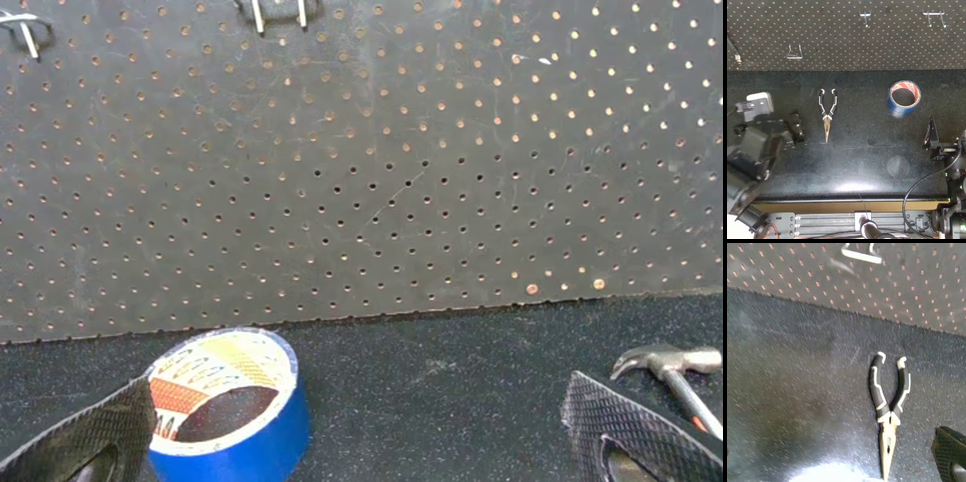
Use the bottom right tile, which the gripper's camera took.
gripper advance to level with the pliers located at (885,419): 0.161 m.
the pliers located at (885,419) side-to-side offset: 0.072 m to the right.
